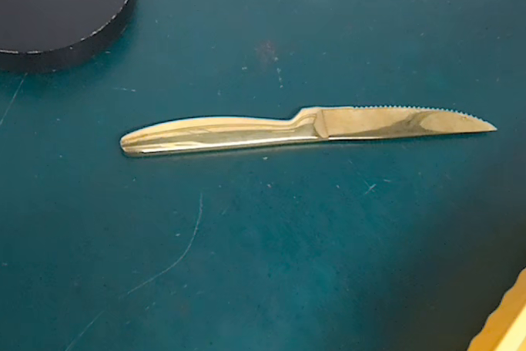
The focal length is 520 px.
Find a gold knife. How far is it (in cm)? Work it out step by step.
Pixel: (316, 125)
Endpoints: (121, 138), (468, 115)
Apparent span = sqrt((468 - 121)^2 + (138 - 115)^2) = 348 px
Physical span: about 20.3 cm
Distance from the camera = focal length * physical span / apparent span = 520 * 20.3 / 348 = 30.3 cm
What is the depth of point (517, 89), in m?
0.325
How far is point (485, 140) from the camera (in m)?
0.306
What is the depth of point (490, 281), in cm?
27.2
